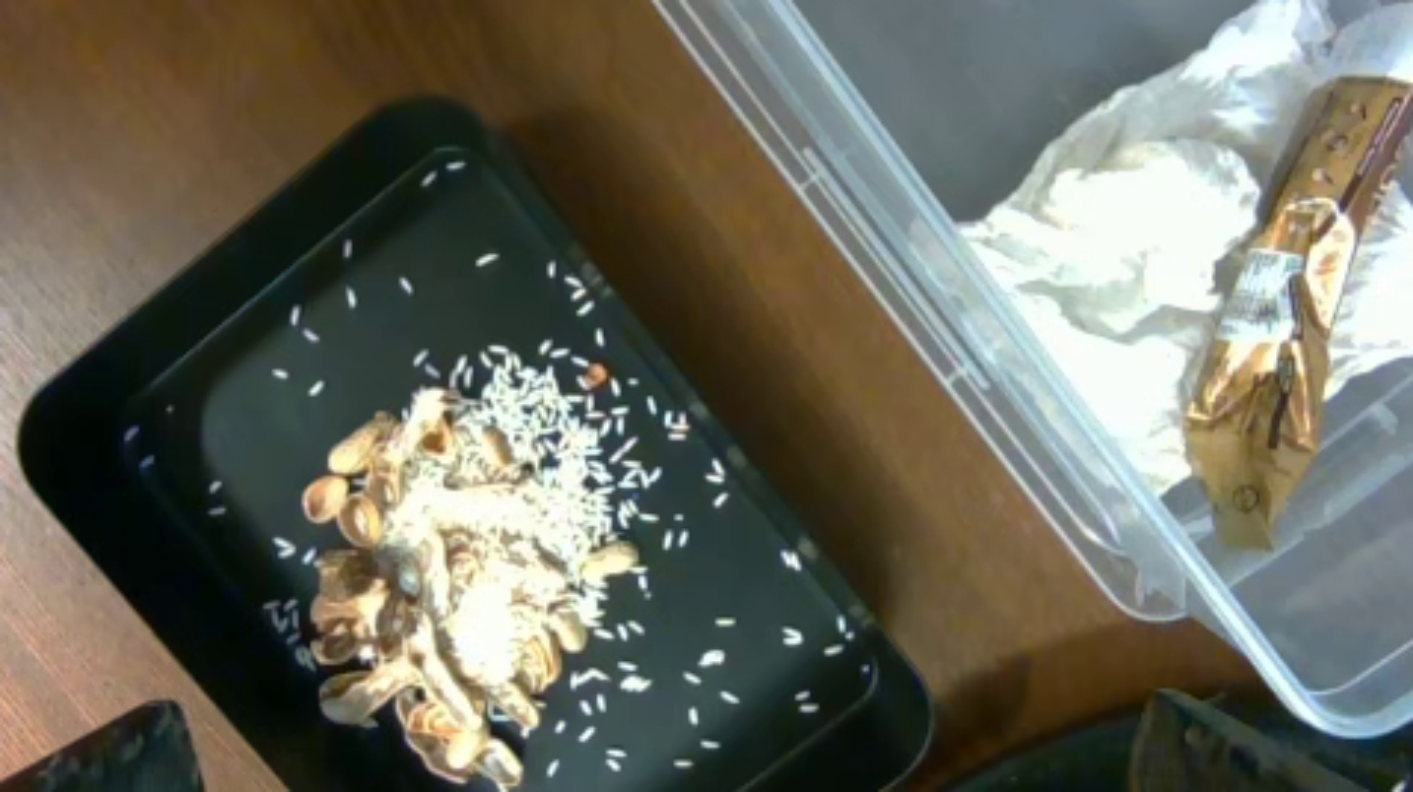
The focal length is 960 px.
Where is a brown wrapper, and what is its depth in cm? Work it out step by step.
Location: (1251, 421)
Edge pixels: (1218, 531), (1392, 10)
Span in the image = √((1392 - 1218)² + (531 - 10)²) = 549 px
Actual span ≈ 16.8 cm
Depth = focal length · actual span / span in the image = 960 · 16.8 / 549 = 29.4 cm
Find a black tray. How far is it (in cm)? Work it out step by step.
Location: (181, 432)
Edge pixels: (265, 755), (693, 397)
Span in the image = √((693 - 265)² + (755 - 397)²) = 558 px
Actual span ≈ 19.0 cm
Depth = focal length · actual span / span in the image = 960 · 19.0 / 558 = 32.7 cm
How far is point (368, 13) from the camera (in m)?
0.33
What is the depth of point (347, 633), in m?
0.33
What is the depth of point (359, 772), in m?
0.35
